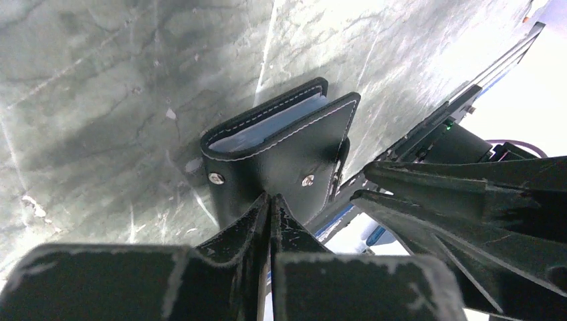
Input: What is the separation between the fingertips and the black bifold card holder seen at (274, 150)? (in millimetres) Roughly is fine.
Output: 39 mm.
